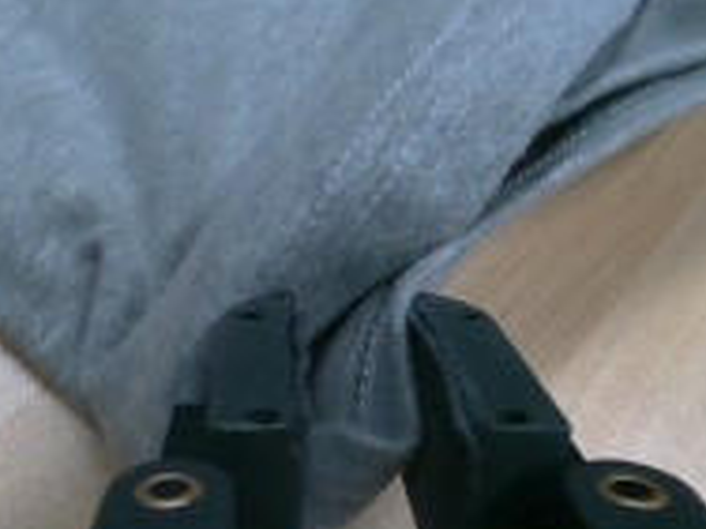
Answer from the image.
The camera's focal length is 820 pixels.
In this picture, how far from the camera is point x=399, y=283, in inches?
4.3 in.

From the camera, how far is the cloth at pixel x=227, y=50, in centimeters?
15.0 cm.

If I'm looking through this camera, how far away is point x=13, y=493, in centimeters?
10.7 cm.

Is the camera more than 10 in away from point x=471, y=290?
No.

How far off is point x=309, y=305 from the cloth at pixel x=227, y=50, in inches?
2.5 in.

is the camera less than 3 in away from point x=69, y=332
No.

